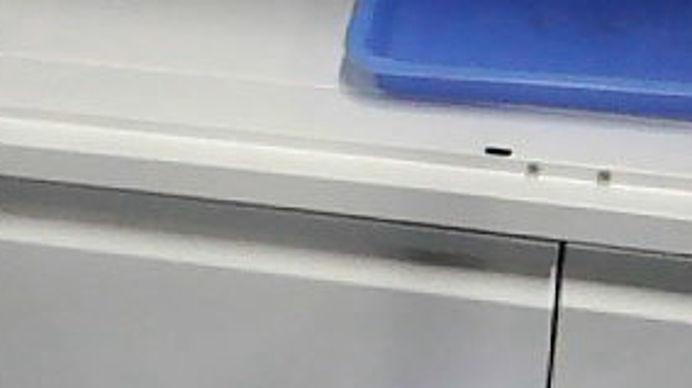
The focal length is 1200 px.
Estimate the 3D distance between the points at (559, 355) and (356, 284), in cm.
12.9
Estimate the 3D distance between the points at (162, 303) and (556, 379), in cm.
25.2
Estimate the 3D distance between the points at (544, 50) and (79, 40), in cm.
31.5
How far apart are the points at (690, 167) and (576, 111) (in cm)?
8.1
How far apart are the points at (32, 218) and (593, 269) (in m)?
0.352
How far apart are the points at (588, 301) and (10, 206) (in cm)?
36.7
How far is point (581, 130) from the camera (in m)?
0.714
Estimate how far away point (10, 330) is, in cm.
81.3
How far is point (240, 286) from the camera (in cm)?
75.1
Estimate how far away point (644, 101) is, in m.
0.731
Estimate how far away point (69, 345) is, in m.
0.806
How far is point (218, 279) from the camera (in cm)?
75.4
